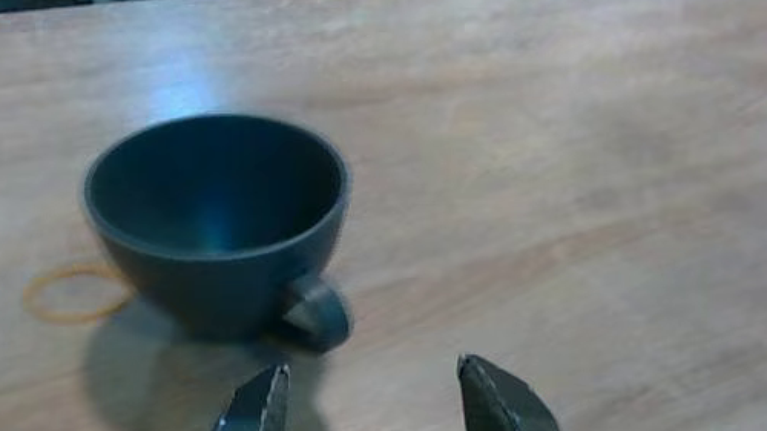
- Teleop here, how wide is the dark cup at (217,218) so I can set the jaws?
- That'd be about 8cm.
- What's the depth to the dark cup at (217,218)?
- Depth: 27cm.
